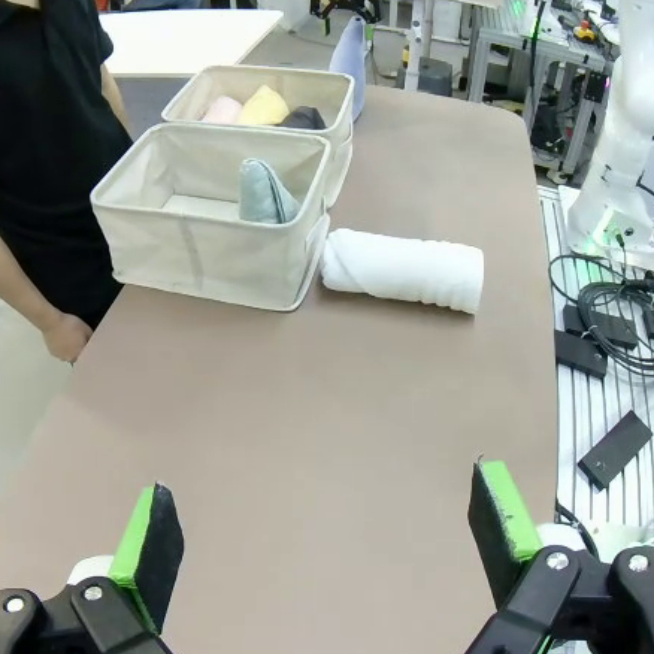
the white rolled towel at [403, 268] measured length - 8.2 inches
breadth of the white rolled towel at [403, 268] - 3.1 inches
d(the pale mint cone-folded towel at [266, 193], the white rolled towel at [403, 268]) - 7.8 inches
